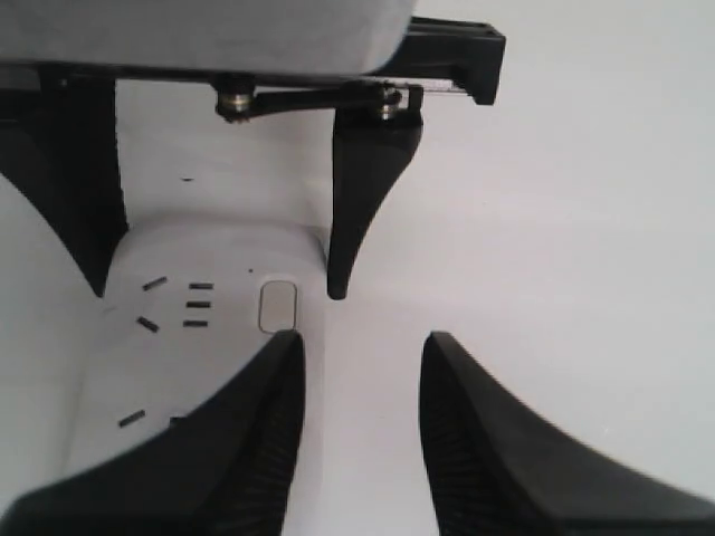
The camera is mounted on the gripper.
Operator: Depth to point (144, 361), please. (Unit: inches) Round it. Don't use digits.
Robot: seven inches
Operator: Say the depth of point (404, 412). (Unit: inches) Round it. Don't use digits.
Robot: eight inches
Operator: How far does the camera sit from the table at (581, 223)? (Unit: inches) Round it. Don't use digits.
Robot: nine inches
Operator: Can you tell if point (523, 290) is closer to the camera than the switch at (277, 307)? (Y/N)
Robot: N
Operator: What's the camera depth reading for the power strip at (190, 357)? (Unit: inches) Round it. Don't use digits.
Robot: seven inches
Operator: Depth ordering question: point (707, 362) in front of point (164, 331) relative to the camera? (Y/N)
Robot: N
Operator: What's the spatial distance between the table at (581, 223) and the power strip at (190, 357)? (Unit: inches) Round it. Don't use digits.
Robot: seven inches
